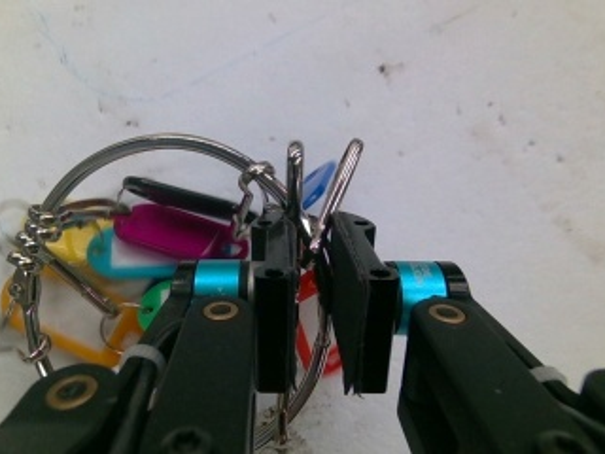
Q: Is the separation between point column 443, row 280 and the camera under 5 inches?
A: yes
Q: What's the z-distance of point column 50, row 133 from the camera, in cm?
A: 15.0
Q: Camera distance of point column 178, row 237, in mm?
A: 125
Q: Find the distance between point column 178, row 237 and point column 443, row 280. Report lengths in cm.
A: 7.9
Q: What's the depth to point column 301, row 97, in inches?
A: 7.0
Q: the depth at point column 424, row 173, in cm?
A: 17.5
